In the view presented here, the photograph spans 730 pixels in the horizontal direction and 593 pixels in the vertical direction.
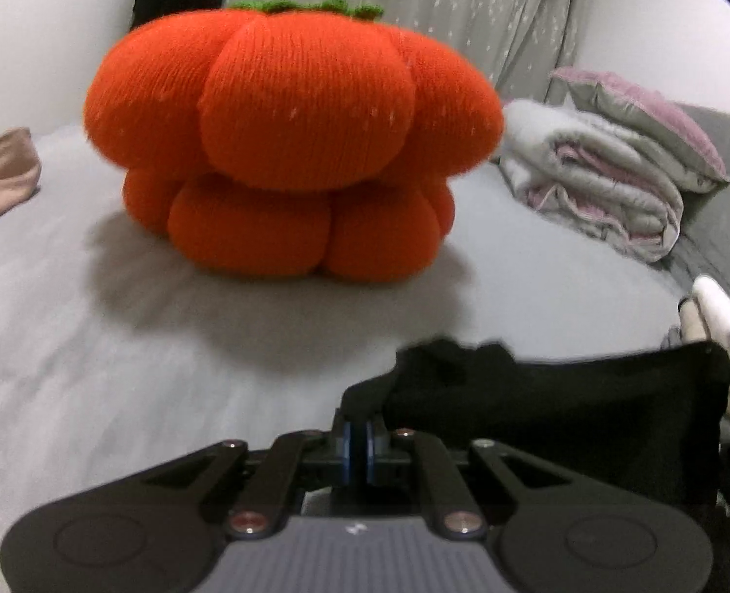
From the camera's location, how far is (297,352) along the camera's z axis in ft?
0.775

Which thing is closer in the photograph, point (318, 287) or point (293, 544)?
point (293, 544)

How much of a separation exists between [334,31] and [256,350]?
0.673 feet

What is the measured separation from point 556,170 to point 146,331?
845 mm

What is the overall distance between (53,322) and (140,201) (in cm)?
13.6

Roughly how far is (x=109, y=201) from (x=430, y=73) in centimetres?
38.9

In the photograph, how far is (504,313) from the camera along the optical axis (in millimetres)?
350

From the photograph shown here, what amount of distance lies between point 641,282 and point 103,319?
88.8cm

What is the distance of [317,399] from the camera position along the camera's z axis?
0.208m

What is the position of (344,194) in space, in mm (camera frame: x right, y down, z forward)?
(-16, -80, 281)

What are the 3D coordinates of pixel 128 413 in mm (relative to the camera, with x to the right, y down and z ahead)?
(-129, 61, 162)

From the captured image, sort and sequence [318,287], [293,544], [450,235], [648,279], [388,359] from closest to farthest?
[293,544]
[388,359]
[318,287]
[450,235]
[648,279]

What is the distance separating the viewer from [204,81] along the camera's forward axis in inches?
6.08

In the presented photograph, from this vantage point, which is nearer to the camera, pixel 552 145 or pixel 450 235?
pixel 450 235

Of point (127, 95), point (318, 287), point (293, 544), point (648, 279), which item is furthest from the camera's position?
point (648, 279)

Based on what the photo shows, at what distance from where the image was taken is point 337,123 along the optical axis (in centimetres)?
17.1

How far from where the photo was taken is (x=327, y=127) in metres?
0.171

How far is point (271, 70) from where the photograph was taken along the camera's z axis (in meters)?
0.149

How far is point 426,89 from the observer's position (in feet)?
0.626

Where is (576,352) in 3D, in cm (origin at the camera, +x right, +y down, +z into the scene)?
(21.7, 5.3, 32.5)

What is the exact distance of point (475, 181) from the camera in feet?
2.818

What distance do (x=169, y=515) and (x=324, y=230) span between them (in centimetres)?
24.0

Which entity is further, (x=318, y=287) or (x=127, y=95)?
(x=318, y=287)
